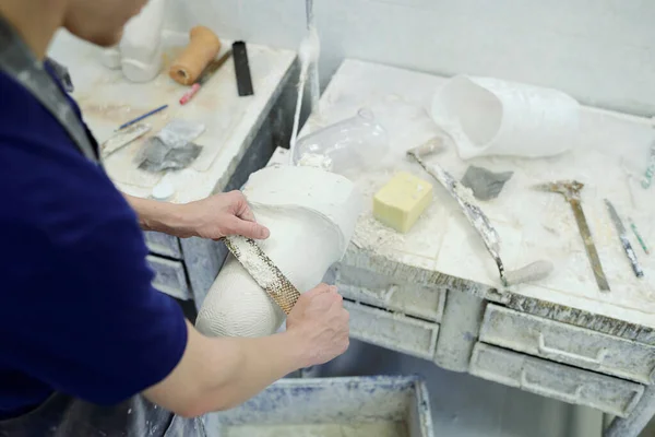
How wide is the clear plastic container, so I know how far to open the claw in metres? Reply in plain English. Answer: Approximately 0.1 metres.
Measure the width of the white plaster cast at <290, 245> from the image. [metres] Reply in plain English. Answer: 0.2 metres, roughly.
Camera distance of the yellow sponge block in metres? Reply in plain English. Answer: Approximately 1.7 metres.
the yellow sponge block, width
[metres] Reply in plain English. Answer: Somewhere near 0.1 metres.
